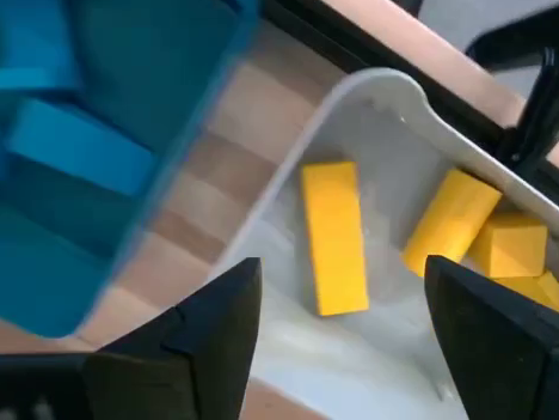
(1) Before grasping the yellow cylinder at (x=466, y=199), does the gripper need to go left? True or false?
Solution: false
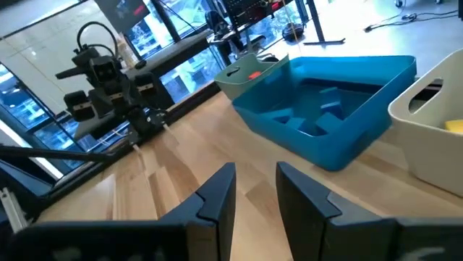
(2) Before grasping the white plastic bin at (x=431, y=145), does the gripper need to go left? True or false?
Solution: false
